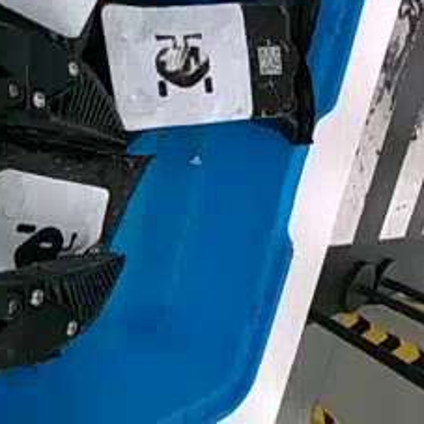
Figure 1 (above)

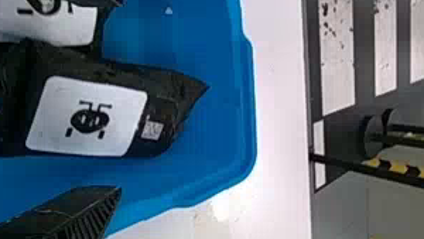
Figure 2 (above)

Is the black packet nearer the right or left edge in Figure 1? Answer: Right
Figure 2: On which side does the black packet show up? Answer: Left
